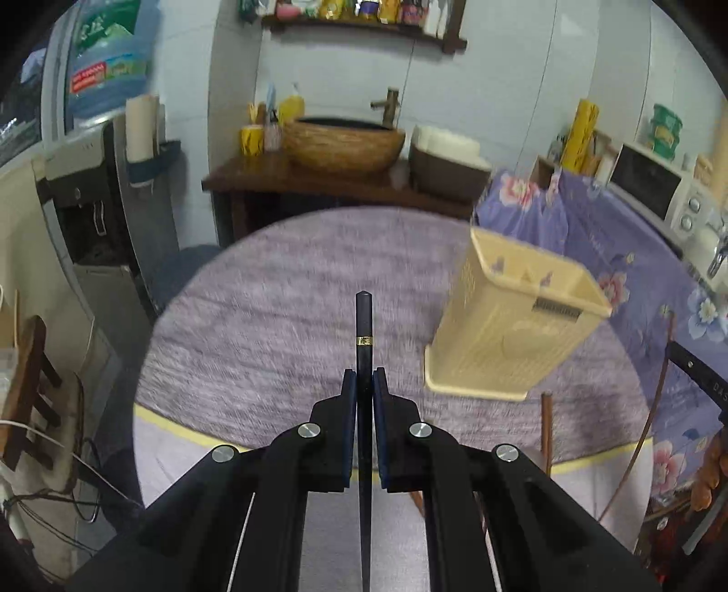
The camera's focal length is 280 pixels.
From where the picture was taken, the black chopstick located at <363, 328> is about 4.8 in away.
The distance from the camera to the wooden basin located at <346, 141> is 25.0 in.
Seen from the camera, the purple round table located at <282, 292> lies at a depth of 13.9 in.
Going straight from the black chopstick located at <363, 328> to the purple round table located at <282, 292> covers 10.0 in.
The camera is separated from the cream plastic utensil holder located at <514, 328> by 8.0 in.
